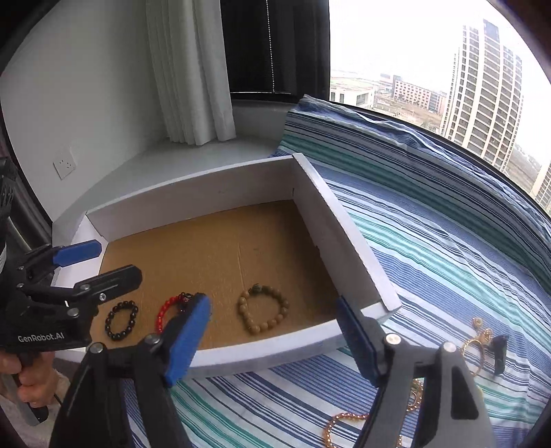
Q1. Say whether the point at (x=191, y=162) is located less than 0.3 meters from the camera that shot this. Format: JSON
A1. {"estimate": false}

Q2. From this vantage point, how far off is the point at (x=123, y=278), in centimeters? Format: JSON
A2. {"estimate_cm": 11.1}

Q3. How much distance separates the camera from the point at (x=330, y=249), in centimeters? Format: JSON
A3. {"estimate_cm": 28.9}

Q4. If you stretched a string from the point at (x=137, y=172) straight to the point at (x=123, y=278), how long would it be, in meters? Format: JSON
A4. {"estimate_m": 0.688}

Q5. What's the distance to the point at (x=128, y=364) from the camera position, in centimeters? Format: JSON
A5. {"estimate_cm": 5.8}

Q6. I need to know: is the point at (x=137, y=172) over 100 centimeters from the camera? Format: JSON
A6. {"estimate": false}

